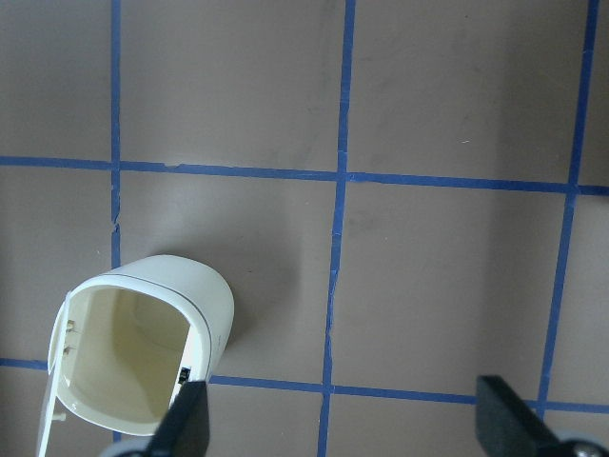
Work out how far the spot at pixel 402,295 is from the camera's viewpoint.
47.5 centimeters.

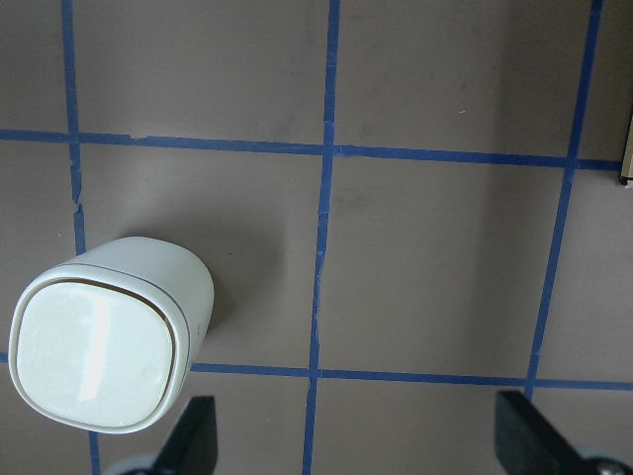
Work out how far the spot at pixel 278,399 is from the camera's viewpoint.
50.3 centimeters.

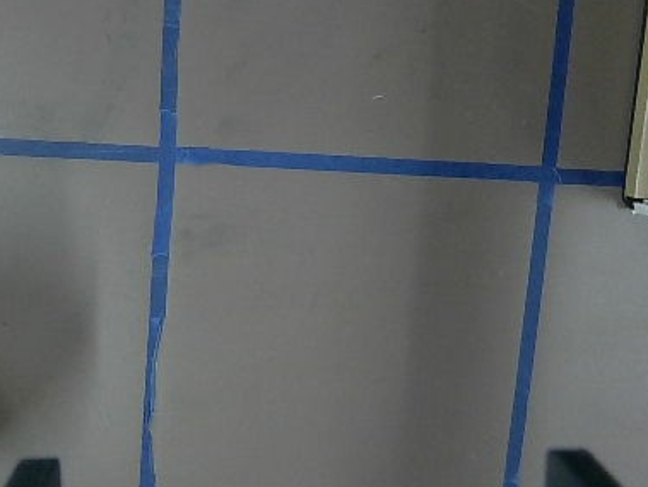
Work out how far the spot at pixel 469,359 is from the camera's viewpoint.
52.4 centimeters.

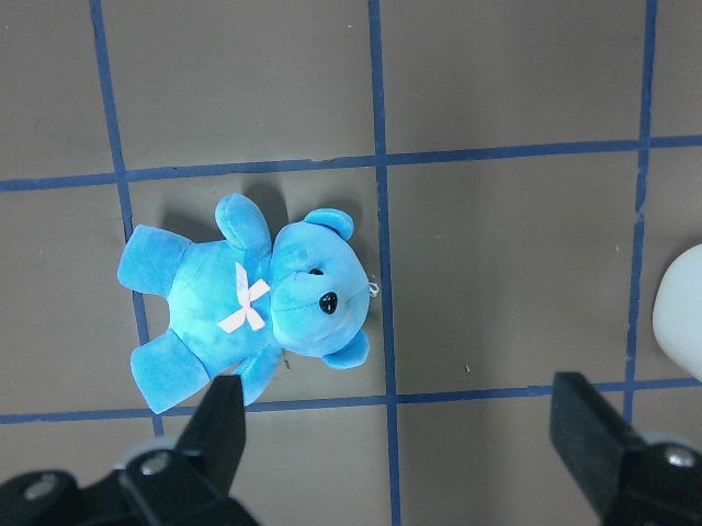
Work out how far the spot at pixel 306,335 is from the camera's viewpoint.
39.9 centimeters.

